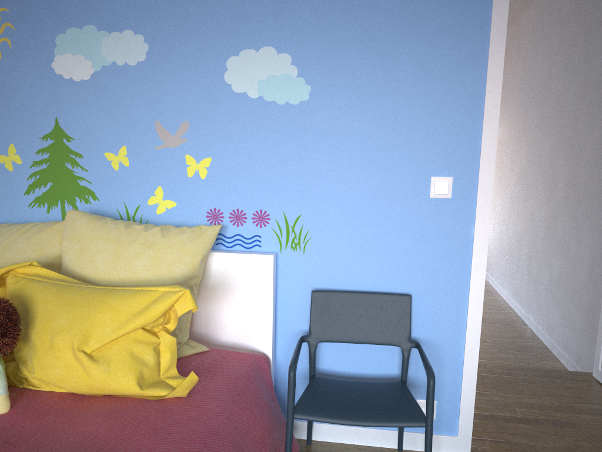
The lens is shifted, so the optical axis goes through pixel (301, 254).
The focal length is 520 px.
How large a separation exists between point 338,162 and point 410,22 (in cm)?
57

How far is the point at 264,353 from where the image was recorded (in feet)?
6.95

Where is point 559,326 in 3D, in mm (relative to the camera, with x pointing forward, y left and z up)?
(4065, -2022, -559)

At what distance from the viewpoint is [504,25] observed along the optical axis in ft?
6.07

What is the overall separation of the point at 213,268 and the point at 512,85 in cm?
519

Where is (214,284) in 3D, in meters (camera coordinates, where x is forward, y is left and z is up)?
(2.10, 0.35, -0.12)

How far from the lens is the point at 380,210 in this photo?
2033mm

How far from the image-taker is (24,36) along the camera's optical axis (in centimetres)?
214

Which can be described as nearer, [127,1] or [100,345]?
[100,345]

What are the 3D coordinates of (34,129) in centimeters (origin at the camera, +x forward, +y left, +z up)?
(220, 112, 53)

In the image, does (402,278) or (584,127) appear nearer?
(402,278)

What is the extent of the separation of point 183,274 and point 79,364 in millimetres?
506

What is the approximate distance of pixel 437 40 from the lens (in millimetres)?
1899

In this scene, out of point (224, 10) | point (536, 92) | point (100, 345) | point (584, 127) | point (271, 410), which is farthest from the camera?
point (536, 92)

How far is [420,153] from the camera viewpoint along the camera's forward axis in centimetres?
197

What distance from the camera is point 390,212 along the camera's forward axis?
2.03 meters

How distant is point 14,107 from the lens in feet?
7.20

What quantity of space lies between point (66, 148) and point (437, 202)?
1.54 m

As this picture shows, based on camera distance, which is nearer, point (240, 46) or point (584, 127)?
point (240, 46)

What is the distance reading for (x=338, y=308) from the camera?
80.9 inches

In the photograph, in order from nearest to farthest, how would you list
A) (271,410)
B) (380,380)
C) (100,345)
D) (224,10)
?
(100,345)
(271,410)
(224,10)
(380,380)

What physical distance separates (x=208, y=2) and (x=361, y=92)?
0.68m

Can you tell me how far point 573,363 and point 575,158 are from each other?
152 cm
